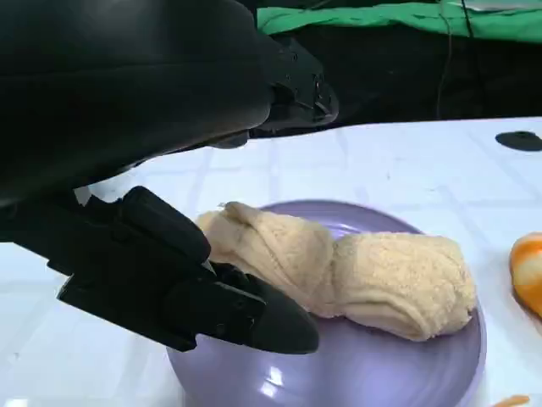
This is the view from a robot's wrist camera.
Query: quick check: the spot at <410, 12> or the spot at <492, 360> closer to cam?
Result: The spot at <492, 360>.
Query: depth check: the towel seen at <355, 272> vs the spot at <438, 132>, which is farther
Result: The spot at <438, 132>.
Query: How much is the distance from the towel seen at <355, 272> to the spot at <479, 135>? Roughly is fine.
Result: Roughly 0.37 metres.
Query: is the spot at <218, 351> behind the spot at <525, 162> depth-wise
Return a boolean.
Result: False
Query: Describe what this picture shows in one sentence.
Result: A black gripper reaches over a purple plate holding cream-coloured rolled cloth on a white table, with an orange and white object off to the right.
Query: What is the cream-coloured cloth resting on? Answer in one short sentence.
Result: The cloth is resting on a purple plate.
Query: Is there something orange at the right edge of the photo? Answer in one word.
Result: Yes
